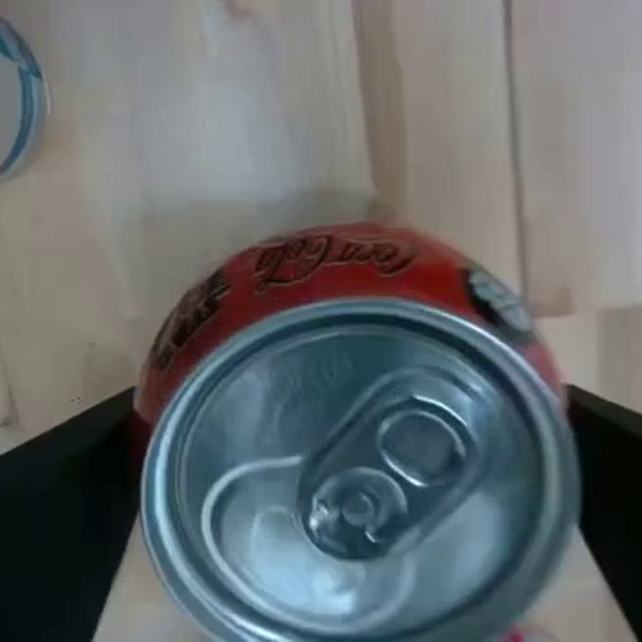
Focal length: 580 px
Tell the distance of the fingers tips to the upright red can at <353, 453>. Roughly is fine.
4 cm
